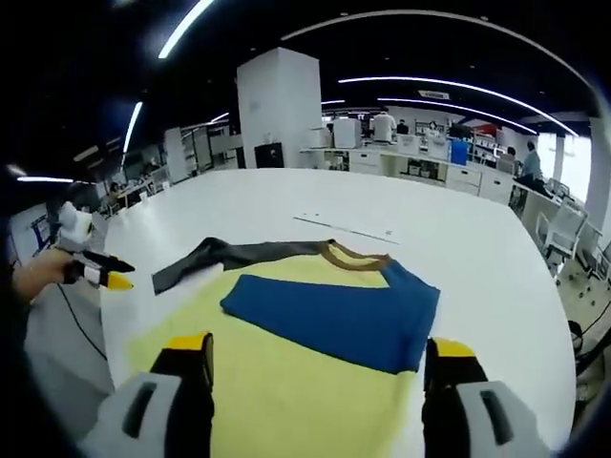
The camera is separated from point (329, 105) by 5.26 meters.
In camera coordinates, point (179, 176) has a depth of 4.72 meters.
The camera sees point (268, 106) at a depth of 2.47 meters.
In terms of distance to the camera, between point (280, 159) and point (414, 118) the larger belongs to point (414, 118).
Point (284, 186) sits 0.82 meters from the camera.
